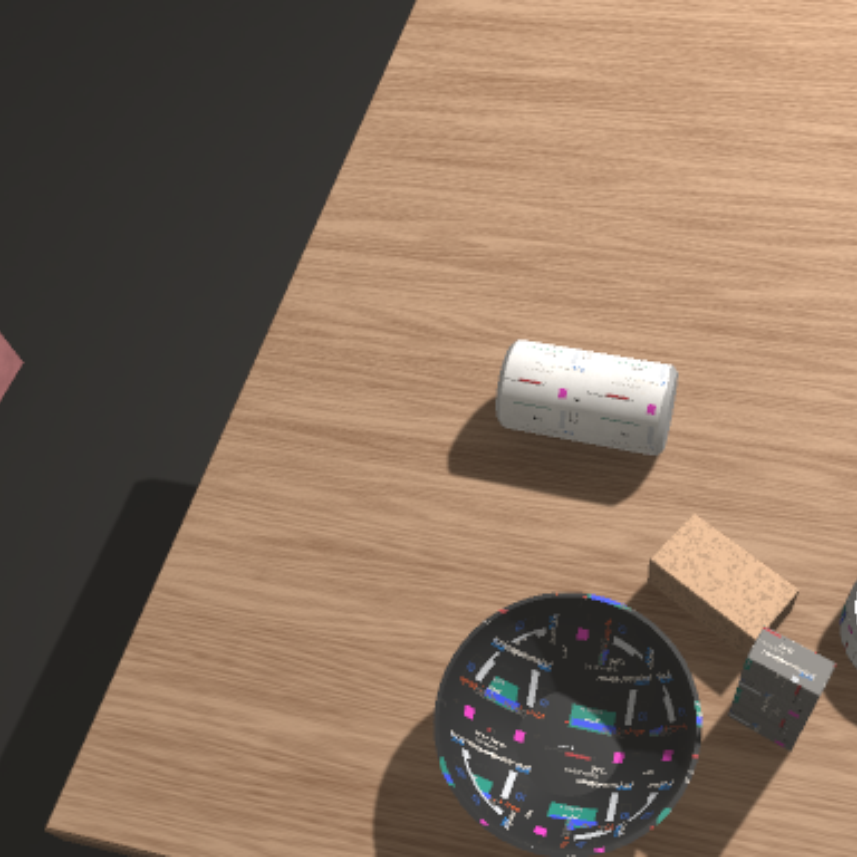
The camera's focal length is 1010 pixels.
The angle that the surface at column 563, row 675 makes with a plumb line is 48°.
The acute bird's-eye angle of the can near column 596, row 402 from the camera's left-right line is 18°.
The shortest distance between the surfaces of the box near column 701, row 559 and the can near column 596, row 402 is 0.056 m.
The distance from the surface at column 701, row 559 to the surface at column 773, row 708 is 0.110 m.
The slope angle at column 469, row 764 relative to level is 52°.
